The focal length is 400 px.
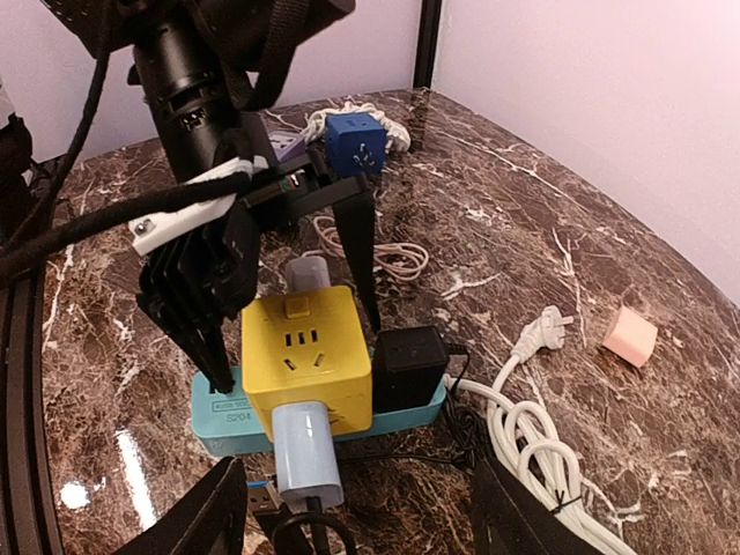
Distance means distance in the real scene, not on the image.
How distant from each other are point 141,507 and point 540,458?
249 mm

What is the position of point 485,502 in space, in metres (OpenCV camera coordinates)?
(0.031, 0.055, 0.084)

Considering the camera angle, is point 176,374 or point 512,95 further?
point 512,95

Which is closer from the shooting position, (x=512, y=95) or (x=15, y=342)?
(x=15, y=342)

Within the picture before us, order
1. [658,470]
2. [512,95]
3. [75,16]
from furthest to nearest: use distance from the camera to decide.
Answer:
[512,95] > [658,470] > [75,16]

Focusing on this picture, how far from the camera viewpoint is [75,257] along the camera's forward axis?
34.7cm

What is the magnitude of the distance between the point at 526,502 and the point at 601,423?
9.72 inches

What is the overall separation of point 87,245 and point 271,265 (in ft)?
0.711

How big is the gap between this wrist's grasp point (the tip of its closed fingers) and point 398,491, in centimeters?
15.0

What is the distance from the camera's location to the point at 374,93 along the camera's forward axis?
0.703m

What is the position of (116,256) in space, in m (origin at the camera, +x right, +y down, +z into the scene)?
(-0.247, -0.023, 0.352)

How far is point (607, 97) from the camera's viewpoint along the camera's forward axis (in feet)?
1.526

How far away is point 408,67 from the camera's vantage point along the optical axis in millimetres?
772

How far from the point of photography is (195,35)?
16.1 centimetres

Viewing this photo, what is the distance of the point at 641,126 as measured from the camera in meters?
0.436

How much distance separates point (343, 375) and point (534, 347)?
0.183 m

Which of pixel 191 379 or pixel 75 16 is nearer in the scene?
pixel 75 16

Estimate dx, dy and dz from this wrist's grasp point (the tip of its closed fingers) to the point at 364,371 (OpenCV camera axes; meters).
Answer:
(0.002, -0.011, 0.080)

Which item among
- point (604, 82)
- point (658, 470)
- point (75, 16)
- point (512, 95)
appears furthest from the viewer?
point (512, 95)

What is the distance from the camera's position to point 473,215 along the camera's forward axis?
0.427m

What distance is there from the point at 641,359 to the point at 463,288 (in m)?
0.175

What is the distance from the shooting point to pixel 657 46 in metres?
0.363

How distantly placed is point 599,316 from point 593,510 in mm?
188

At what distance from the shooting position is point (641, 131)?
43.8cm

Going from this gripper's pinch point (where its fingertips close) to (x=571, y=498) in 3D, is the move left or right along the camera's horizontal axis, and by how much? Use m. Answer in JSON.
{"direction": "right", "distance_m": 0.125}

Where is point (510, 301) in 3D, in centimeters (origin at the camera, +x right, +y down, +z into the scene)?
(13.6, 2.0, 33.9)

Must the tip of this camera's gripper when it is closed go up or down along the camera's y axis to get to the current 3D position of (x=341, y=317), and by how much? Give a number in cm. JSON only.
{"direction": "up", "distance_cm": 3.3}
